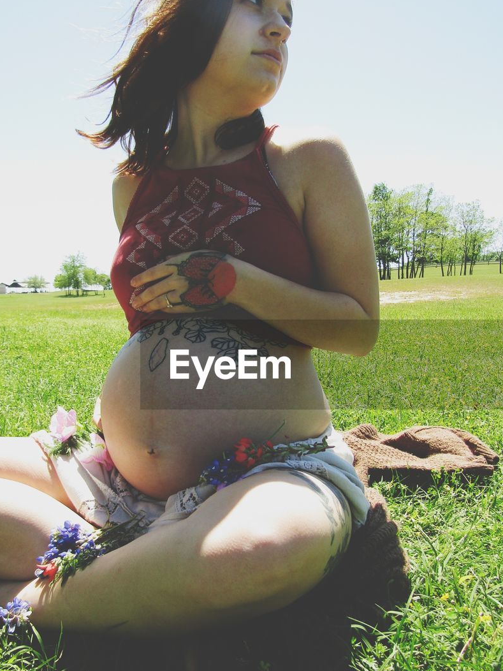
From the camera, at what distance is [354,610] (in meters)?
1.61

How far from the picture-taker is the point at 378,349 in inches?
301

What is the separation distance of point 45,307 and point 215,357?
3360cm

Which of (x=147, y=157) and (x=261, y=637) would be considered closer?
(x=261, y=637)

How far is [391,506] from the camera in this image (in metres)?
2.33

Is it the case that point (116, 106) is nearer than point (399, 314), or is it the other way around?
point (116, 106)

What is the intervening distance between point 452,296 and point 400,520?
2593cm

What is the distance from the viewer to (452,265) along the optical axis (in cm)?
6473

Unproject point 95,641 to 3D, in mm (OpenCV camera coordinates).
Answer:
(-420, 826, 1444)

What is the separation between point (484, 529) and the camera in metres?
2.06

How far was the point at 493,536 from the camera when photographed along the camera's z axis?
6.61 feet

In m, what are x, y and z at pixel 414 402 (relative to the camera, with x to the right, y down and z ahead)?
(1.29, 0.53, 4.44)

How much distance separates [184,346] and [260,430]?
13.6 inches

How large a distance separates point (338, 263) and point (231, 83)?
743 millimetres

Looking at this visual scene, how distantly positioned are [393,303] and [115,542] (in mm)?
22121

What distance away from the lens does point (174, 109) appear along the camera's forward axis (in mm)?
2246

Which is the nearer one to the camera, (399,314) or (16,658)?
(16,658)

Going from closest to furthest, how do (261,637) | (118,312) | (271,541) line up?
(271,541) → (261,637) → (118,312)

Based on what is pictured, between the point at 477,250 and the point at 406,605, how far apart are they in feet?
225

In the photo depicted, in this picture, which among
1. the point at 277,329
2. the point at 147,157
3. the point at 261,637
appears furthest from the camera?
the point at 147,157

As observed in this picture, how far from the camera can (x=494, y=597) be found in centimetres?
166

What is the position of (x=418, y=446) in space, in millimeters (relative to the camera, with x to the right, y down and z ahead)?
(859, 571, 2860)

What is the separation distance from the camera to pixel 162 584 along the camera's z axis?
1.23 meters
